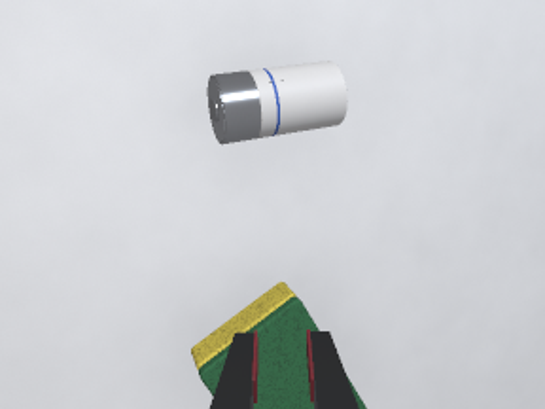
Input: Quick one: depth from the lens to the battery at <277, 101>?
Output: 0.224 m.
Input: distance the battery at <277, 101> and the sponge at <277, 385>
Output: 0.143 m.
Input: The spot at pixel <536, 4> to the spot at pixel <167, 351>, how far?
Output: 0.296 m.
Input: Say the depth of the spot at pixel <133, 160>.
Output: 0.242 m.
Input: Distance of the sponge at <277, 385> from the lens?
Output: 0.271 m.
